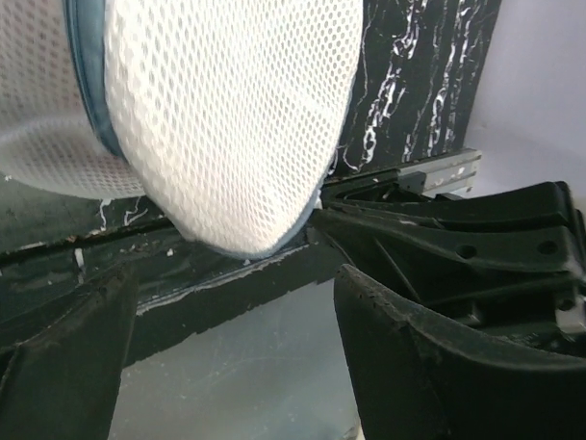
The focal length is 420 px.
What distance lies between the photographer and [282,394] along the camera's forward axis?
21.71 inches

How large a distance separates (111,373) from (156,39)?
0.097 m

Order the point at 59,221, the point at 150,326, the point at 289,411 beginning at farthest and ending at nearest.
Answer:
1. the point at 289,411
2. the point at 150,326
3. the point at 59,221

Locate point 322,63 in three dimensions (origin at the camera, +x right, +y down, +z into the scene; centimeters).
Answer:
(1.3, -7.1, 19.0)

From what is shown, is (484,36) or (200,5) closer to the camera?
(200,5)

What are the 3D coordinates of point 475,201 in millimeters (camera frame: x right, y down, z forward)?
(95, -10, 230)

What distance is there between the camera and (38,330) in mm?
78

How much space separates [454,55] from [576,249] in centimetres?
44.3

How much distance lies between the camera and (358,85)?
439 mm

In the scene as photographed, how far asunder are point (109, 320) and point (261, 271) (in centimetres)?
31.3

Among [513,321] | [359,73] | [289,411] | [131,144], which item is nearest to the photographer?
[131,144]

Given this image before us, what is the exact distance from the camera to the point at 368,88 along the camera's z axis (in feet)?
1.492

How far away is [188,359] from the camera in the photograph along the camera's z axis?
0.389m

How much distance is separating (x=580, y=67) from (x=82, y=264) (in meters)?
0.686

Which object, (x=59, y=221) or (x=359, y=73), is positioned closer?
(x=59, y=221)

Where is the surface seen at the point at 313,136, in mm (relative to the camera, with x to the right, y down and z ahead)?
(9, -38, 194)

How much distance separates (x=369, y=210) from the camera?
0.233 m

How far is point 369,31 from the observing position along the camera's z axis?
0.423 m

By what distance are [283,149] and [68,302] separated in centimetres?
10.7

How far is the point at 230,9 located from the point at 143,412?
0.361 m

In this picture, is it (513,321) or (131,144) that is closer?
(131,144)

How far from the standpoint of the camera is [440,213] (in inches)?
9.04

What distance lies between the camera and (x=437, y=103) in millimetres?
583
